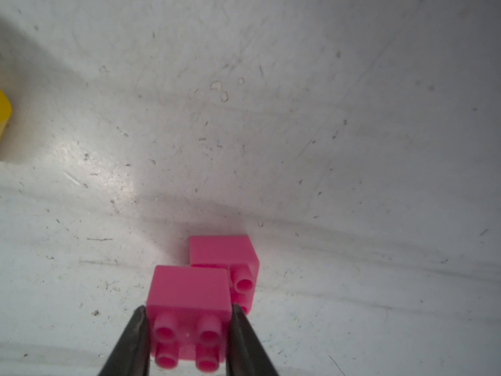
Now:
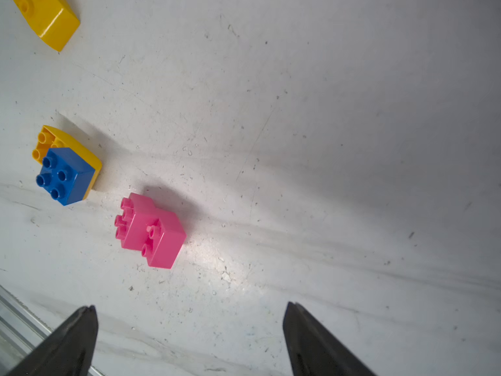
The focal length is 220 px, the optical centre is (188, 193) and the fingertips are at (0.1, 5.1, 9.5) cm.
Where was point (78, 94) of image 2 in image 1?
out of view
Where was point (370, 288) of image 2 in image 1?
[414, 286]
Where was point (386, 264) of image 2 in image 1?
[443, 263]
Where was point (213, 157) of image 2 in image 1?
[270, 110]
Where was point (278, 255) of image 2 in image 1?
[326, 259]
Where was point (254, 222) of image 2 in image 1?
[308, 219]
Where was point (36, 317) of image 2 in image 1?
out of view
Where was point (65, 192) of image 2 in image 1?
out of view
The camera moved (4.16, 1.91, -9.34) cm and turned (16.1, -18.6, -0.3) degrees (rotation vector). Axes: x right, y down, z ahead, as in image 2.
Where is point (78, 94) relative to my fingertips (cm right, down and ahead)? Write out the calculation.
Match in image 1: out of view, so can't triangulate
Estimated depth ≈ 19.9 cm
Right of the camera ≈ -9.9 cm
Down from the camera ≈ -8.3 cm
Offset = (right, down, depth) − fingertips = (-9.9, -8.3, 19.9) − (0.1, 5.1, 9.5) = (-10.0, -13.4, 10.4) cm
Would closing now pinch that exact spot? no
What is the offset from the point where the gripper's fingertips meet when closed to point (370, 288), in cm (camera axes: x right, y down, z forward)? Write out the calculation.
Match in image 1: (414, 286)
Lens distortion: small
With the camera's turn undone = (414, 286) rotated by (-16.1, 18.6, 0.3) degrees = (781, 492)
Parallax in x = 781 − 370 = 411 px
Pixels from centre = 781 − 188 = 593 px
Depth = (focal length × move right − pixels from centre × move ahead) / parallax = (220 × 4.16 − 593 × (-9.34)) / 411 = (915.2 − (-5538.62)) / 411 = 6453.82 / 411 = 15.7 cm
Right of the camera ≈ 13.1 cm
Down from the camera ≈ 6.4 cm
Offset = (right, down, depth) − fingertips = (13.1, 6.4, 15.7) − (0.1, 5.1, 9.5) = (13.0, 1.3, 6.2) cm
Would closing now pinch that exact spot? no
